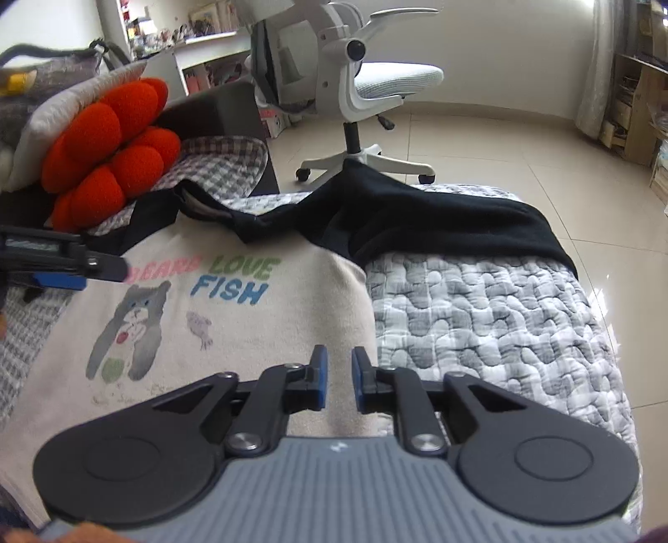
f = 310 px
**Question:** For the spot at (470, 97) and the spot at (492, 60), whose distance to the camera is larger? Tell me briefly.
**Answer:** The more distant is the spot at (470, 97).

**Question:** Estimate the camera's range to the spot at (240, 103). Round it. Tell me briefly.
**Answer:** I'd say 0.67 m.

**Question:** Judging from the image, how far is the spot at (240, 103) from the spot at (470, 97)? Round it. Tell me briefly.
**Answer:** 1.70 m

